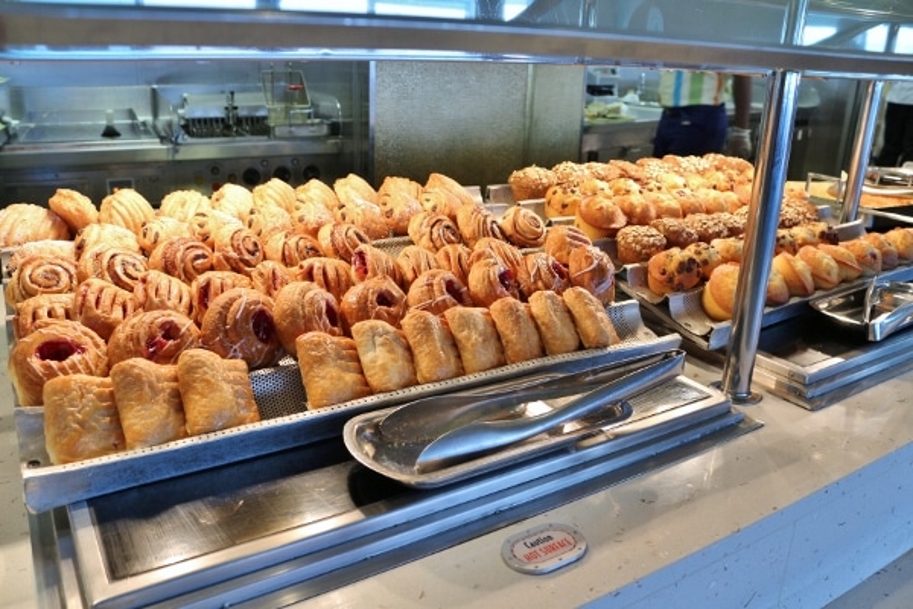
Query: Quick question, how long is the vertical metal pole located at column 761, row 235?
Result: 12.3 inches
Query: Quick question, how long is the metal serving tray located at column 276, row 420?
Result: 22.1 inches
